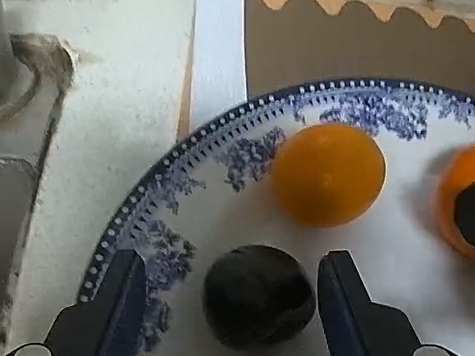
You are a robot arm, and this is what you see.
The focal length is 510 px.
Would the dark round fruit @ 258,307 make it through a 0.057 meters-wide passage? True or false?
true

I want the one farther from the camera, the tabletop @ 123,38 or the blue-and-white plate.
the tabletop

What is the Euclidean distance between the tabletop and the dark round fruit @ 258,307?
~0.143 meters

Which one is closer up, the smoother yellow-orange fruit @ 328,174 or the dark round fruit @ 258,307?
the dark round fruit

